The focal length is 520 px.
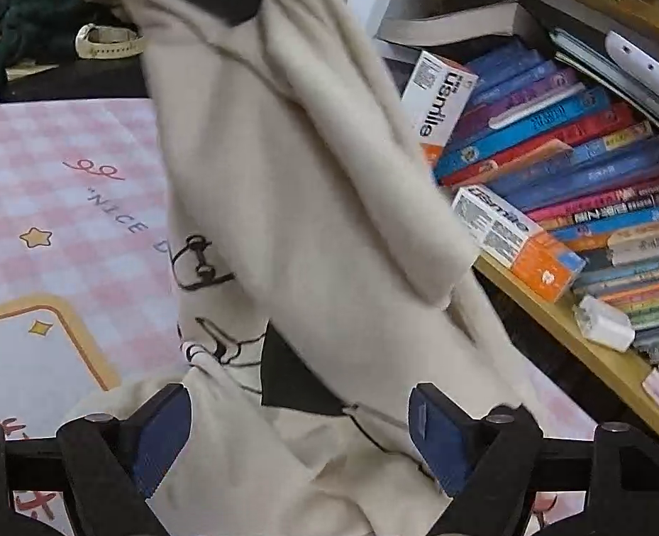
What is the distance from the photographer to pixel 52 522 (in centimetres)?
19.8

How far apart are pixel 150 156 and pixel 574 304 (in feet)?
1.488

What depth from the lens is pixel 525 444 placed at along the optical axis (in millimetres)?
82

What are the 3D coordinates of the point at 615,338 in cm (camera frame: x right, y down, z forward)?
(27.0, 6.6, 44.5)

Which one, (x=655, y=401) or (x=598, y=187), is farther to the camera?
(x=598, y=187)

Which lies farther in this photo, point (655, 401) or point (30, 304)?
point (655, 401)

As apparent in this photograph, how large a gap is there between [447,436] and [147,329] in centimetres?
26.5

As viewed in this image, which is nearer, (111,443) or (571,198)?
(111,443)

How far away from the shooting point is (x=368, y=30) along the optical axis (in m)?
0.536

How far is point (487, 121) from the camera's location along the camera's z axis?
54.8cm

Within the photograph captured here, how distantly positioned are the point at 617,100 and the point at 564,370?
27.1cm

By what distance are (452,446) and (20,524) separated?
0.262 ft

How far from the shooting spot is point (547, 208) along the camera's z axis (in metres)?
0.518

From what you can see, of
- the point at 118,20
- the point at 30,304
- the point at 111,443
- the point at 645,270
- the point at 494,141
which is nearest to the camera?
the point at 111,443

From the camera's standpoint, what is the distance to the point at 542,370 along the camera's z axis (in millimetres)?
484

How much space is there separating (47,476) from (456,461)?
0.251ft

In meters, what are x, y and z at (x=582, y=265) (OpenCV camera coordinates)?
(0.253, -0.003, 0.488)

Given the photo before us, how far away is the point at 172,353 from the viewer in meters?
0.319

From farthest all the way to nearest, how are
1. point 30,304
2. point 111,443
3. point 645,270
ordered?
1. point 645,270
2. point 30,304
3. point 111,443

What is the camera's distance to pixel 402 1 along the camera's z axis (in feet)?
1.862

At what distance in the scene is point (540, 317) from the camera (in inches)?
18.57

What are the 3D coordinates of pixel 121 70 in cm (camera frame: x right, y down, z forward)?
(-26.1, -25.2, 60.3)
